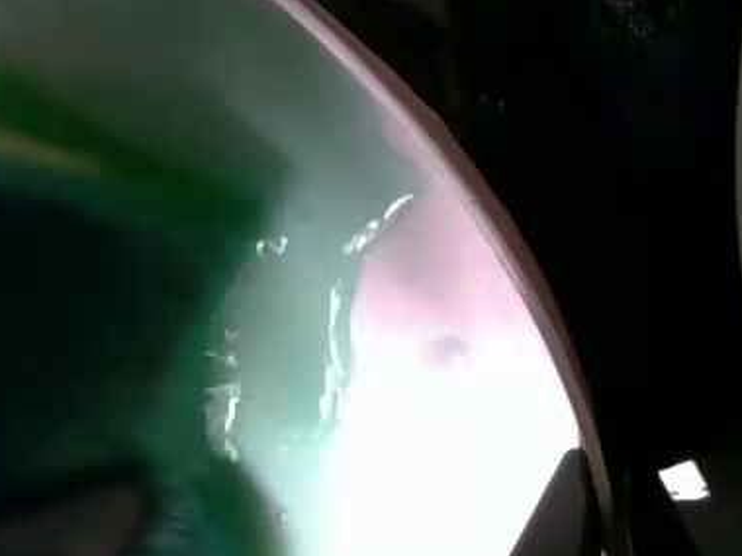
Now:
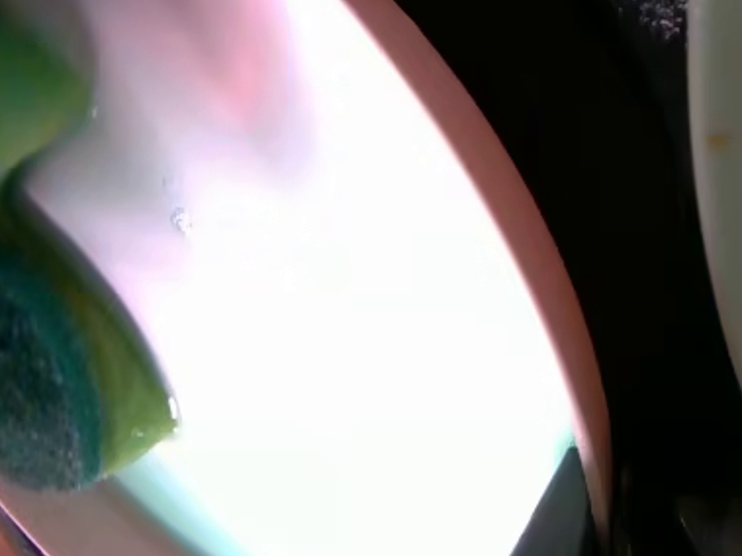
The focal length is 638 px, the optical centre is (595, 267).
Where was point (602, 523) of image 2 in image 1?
on the gripper
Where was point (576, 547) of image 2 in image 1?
on the gripper
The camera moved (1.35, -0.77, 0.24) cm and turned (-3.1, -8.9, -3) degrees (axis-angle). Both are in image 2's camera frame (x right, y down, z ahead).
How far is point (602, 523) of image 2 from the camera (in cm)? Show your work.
In image 1: it moves with the camera, so can't triangulate
Depth ≈ 8.2 cm
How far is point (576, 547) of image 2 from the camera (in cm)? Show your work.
In image 1: it moves with the camera, so can't triangulate
Depth ≈ 6.5 cm
